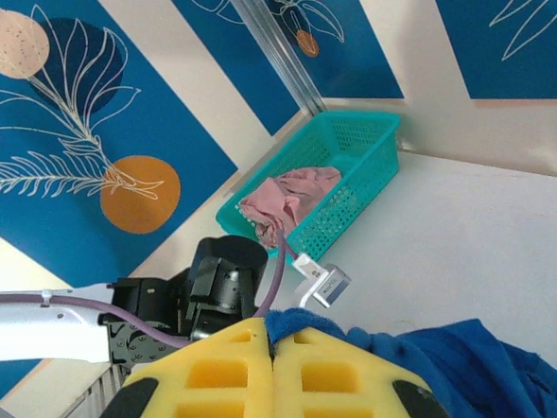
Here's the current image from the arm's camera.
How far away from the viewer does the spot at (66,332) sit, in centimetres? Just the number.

34.2

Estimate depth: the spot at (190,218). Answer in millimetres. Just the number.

811

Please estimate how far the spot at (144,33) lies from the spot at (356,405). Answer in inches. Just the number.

29.7

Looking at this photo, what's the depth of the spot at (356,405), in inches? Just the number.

2.3

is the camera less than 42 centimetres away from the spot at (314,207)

no

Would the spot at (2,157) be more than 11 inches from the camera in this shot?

yes

